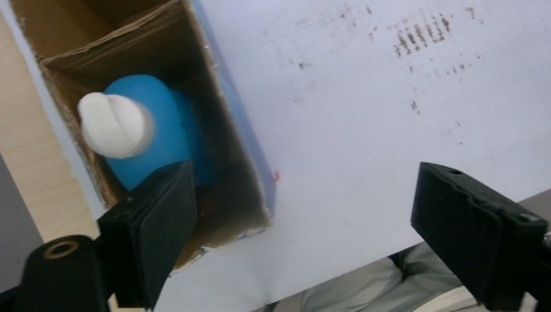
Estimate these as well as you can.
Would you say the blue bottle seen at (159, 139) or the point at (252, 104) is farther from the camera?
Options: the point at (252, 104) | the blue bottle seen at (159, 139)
the point at (252, 104)
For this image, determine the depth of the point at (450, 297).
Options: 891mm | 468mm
468mm
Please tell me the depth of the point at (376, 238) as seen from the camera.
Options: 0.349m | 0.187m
0.349m
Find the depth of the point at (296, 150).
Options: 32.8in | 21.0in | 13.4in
13.4in
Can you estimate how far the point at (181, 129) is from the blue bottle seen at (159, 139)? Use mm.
20mm
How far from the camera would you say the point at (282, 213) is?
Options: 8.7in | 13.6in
13.6in
